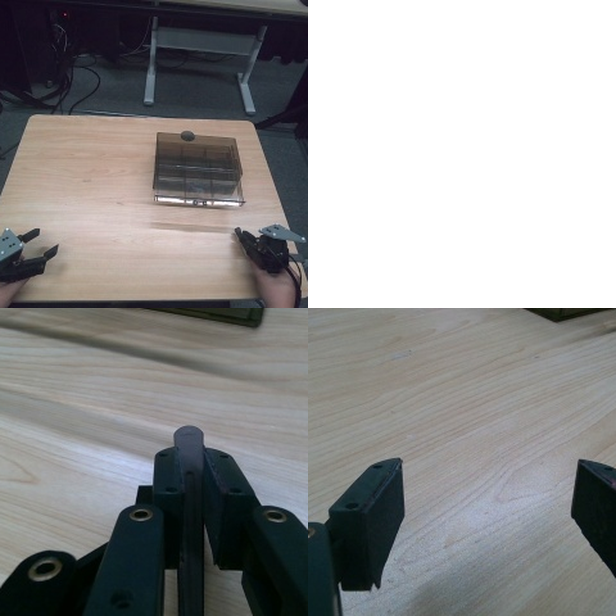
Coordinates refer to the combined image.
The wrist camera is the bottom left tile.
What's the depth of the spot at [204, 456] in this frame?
About 98 millimeters.
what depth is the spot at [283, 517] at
Maybe 69 millimeters.
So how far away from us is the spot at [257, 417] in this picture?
149 millimeters or so.
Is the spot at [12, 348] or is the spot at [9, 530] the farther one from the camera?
Probably the spot at [12, 348].
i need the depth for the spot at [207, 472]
It's 91 millimeters away.
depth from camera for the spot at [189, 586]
85 millimeters or so.
